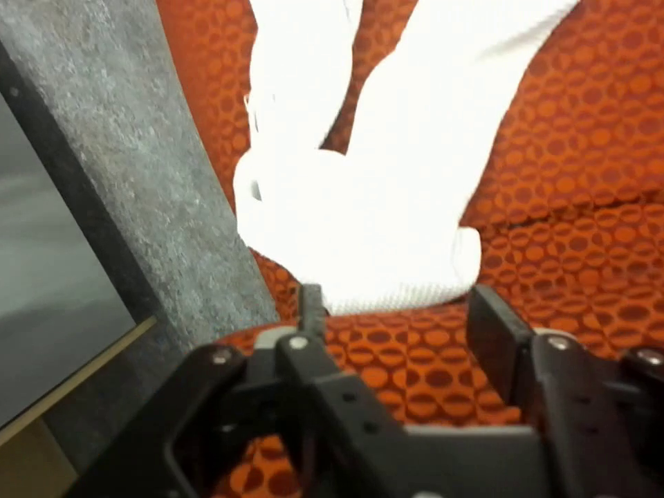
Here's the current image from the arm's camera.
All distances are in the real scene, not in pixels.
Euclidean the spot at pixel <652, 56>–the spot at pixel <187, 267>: 907 mm
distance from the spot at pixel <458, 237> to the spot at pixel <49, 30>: 987 mm
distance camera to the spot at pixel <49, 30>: 976 mm
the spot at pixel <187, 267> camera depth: 1075 mm
